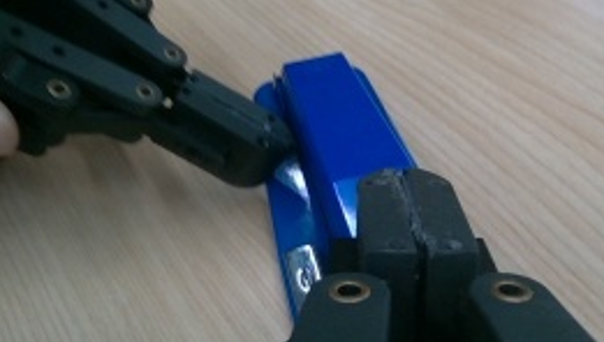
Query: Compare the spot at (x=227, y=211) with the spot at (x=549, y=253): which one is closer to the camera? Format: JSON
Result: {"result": "spot at (x=549, y=253)"}
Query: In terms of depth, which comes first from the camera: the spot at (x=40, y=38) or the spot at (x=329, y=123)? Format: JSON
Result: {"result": "spot at (x=40, y=38)"}
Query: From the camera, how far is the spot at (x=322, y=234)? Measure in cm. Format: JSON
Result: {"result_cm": 15.4}
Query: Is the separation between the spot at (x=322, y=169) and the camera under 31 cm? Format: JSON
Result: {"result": true}
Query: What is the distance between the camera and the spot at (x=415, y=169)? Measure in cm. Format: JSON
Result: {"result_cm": 10.4}
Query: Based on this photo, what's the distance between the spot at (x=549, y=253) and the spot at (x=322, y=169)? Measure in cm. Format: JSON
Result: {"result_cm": 8.4}
